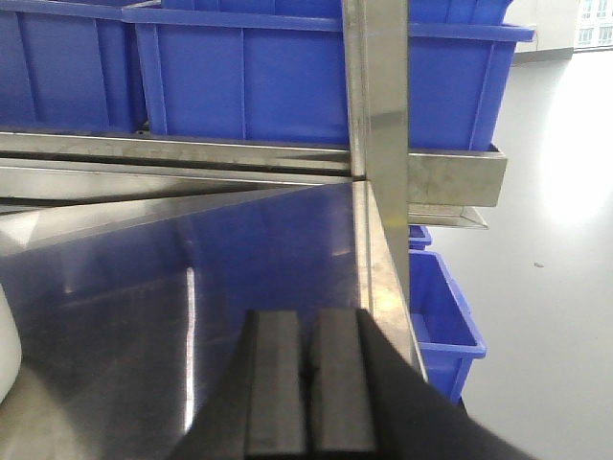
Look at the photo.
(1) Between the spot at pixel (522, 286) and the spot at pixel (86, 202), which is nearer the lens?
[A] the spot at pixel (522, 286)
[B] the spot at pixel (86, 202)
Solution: B
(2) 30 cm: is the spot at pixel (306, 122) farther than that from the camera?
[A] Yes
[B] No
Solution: A
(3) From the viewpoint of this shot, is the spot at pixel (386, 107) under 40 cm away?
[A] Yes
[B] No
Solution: B
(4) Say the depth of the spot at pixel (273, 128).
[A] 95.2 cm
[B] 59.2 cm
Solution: B
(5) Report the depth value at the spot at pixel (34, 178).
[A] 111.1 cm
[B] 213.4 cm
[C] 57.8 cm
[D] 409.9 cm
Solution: C
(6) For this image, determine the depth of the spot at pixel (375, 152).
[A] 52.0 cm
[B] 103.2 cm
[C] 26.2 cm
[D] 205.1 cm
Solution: A
